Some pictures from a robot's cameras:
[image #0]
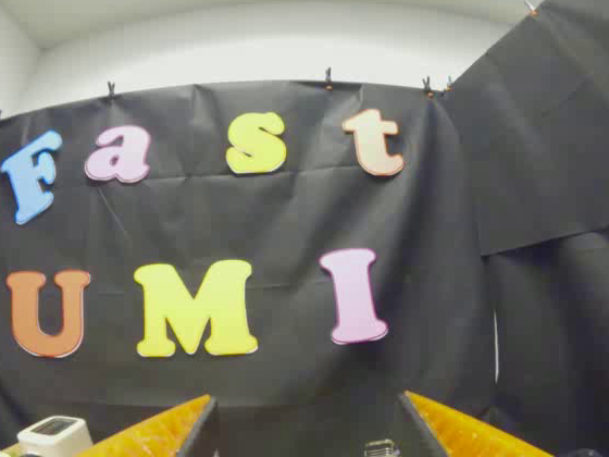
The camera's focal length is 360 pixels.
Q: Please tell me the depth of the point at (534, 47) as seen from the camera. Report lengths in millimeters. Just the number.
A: 705
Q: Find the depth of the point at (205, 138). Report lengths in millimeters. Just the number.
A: 1151
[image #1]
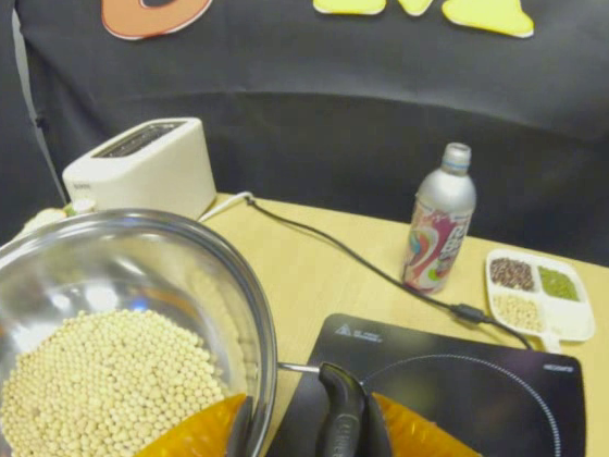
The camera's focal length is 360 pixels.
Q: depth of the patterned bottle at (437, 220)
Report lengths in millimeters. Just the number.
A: 352
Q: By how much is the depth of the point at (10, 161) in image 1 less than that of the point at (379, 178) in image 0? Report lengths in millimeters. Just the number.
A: 548
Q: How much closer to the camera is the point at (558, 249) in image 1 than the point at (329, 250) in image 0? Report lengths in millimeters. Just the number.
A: 477
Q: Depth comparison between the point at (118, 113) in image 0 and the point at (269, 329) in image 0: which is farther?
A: point at (118, 113) in image 0
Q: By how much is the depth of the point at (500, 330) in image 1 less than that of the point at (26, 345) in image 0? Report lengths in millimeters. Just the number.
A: 475
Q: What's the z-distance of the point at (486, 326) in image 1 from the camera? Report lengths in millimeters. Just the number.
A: 356
